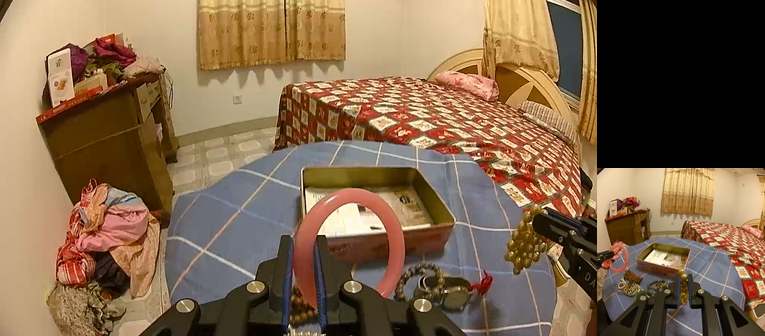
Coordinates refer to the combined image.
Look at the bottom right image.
What's the camera's distance to the point at (x=691, y=231)? [m] Format: JSON Answer: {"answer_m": 1.02}
What's the distance from my viewpoint to the point at (x=669, y=236)? [m] Format: JSON Answer: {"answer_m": 2.19}
Of the point at (x=645, y=222) and the point at (x=625, y=245), which has the smaller depth? Format: JSON Answer: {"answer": "point at (x=625, y=245)"}
Which of these is closer to the viewer: the point at (x=653, y=216) or the point at (x=735, y=237)? Format: JSON Answer: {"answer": "point at (x=735, y=237)"}
